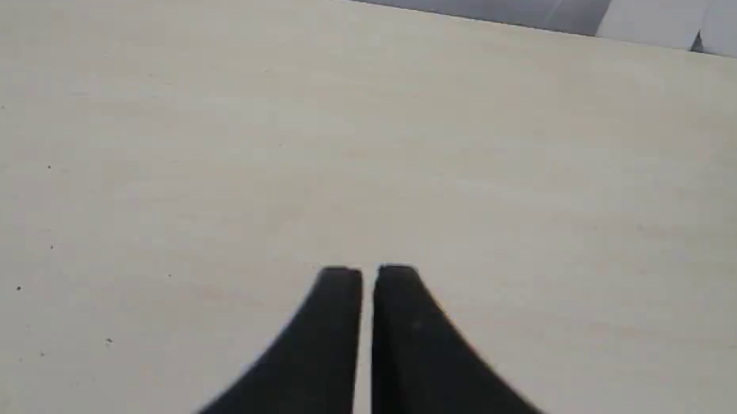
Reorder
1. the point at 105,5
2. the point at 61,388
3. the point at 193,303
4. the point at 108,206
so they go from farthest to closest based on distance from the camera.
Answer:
the point at 105,5 > the point at 108,206 > the point at 193,303 > the point at 61,388

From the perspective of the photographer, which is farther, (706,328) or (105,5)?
(105,5)

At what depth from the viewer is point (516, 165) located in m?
0.485

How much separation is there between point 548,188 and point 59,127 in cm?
31.1

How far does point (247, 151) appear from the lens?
44.4 centimetres

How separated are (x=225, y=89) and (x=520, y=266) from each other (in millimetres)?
240

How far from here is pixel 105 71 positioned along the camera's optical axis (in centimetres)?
48.8

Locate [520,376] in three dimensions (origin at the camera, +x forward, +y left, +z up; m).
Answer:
(0.339, -0.071, -0.079)

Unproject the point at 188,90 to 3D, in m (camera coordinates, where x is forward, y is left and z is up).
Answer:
(0.487, 0.125, 0.081)

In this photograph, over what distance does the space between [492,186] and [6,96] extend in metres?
0.314

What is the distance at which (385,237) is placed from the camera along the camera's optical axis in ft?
1.316

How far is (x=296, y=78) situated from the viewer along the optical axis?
52.8 centimetres

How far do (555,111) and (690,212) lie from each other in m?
0.131

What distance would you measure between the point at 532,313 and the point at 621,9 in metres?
0.403

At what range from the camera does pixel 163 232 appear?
373 millimetres

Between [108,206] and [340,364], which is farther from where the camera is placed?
[108,206]

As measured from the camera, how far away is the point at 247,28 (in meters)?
0.582

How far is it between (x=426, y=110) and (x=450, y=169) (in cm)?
7.3

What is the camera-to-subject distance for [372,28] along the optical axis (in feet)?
2.051

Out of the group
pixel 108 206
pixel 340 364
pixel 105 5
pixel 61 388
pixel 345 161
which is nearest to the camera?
pixel 340 364

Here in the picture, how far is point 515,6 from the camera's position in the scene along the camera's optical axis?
67.8 centimetres

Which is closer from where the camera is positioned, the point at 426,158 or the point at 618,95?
the point at 426,158

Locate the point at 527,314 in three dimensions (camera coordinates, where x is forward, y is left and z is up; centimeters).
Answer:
(37.3, -8.2, -5.5)
